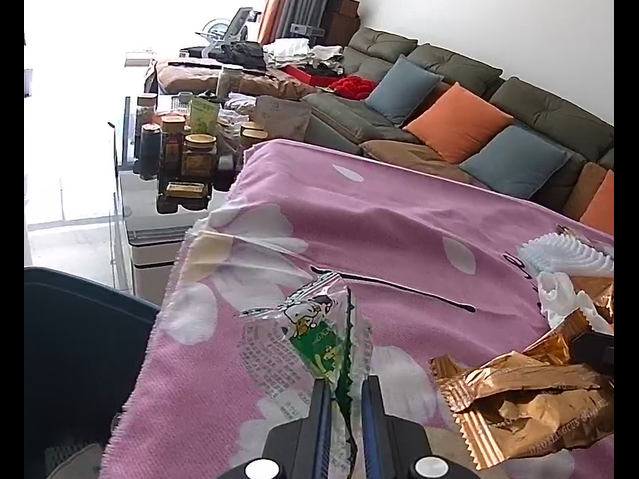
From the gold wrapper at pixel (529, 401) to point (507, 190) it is 147.4 cm.
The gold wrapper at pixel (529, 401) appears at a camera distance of 13.8 cm.
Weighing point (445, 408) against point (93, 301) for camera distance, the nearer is point (445, 408).
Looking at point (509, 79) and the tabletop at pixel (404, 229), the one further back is point (509, 79).
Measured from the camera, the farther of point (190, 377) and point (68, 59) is point (68, 59).
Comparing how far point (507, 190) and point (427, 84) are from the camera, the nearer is point (507, 190).
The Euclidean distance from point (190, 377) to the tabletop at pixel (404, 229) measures 19.3 cm.
